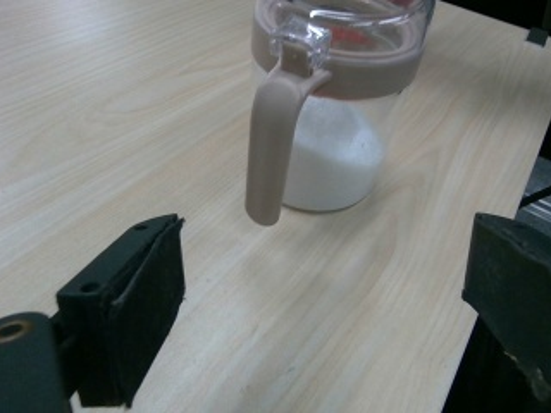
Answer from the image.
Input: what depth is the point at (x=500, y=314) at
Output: about 8 cm
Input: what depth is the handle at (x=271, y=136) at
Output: about 14 cm
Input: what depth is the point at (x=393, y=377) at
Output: about 16 cm
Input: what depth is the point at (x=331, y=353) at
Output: about 16 cm
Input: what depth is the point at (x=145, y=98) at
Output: about 27 cm
